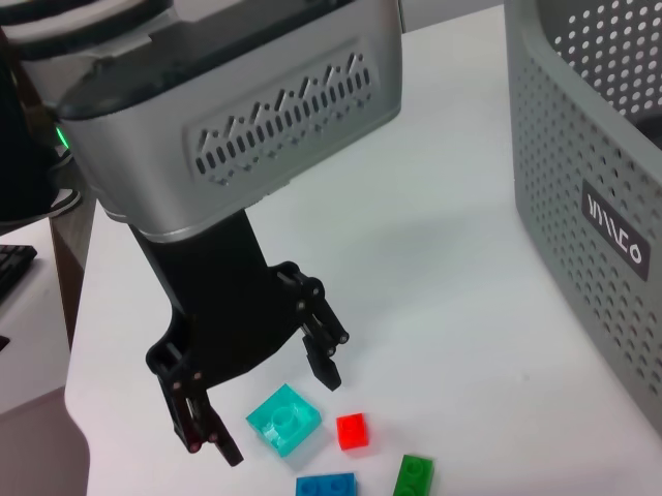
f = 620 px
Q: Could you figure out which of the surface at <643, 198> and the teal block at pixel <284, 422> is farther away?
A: The farther one is the teal block at pixel <284, 422>.
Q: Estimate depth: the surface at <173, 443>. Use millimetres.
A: 375 mm.
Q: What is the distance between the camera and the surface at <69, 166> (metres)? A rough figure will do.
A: About 2.09 m.
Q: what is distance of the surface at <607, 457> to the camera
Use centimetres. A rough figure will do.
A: It's 31 cm away.
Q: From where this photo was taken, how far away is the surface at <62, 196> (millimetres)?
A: Maybe 1962 mm.
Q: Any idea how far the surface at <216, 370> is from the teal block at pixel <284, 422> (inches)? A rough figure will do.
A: Roughly 4 in in a straight line.
